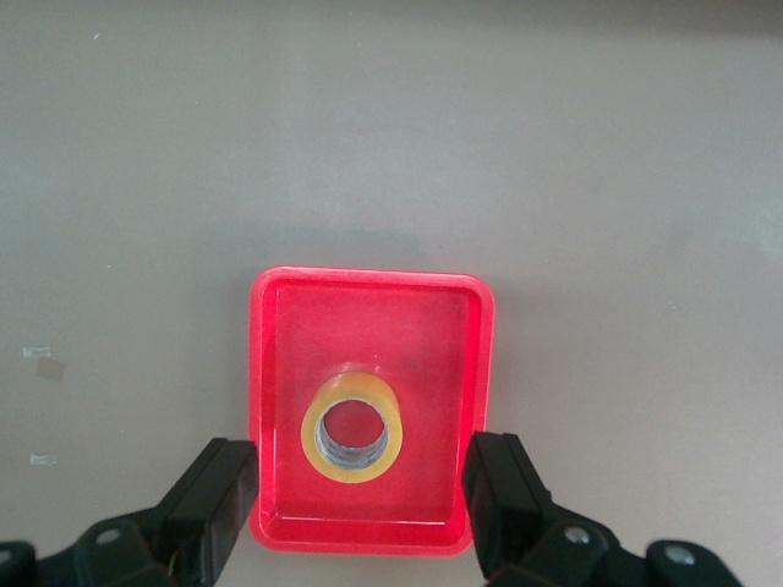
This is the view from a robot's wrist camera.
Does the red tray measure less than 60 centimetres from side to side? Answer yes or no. yes
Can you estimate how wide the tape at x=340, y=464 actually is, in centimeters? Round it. 11 centimetres
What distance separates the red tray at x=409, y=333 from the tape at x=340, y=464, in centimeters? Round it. 16 centimetres
